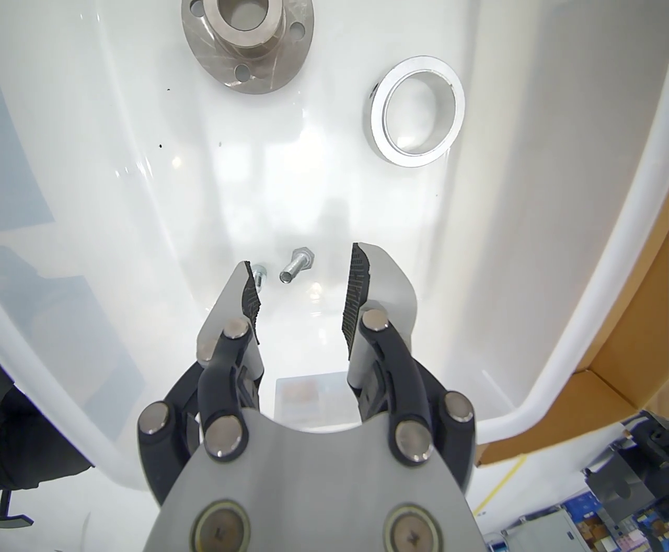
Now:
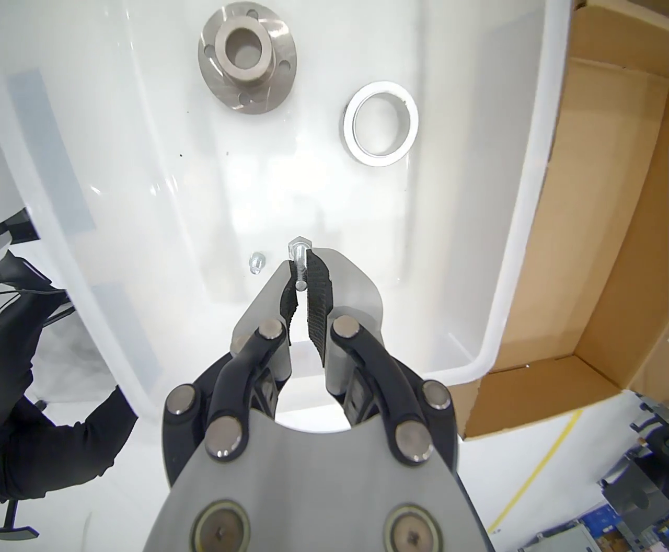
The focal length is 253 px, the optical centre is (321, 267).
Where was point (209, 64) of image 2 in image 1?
[197, 24]
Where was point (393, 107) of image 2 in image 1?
[433, 93]
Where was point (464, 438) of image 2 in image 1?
[478, 465]
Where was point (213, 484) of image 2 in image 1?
on the gripper
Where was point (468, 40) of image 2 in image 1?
[529, 13]
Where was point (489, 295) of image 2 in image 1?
[549, 345]
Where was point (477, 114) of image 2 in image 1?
[532, 107]
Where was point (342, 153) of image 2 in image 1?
[364, 147]
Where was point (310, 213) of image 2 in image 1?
[321, 219]
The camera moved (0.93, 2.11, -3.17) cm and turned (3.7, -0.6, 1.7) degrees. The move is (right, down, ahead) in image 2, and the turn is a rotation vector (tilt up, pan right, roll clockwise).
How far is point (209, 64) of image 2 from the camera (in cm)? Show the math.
Match in image 1: (197, 24)
Lens distortion: too large to triangulate
Estimated depth ≈ 13.5 cm
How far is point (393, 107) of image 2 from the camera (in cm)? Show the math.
Match in image 1: (433, 93)
Lens distortion: too large to triangulate
Estimated depth ≈ 16.5 cm
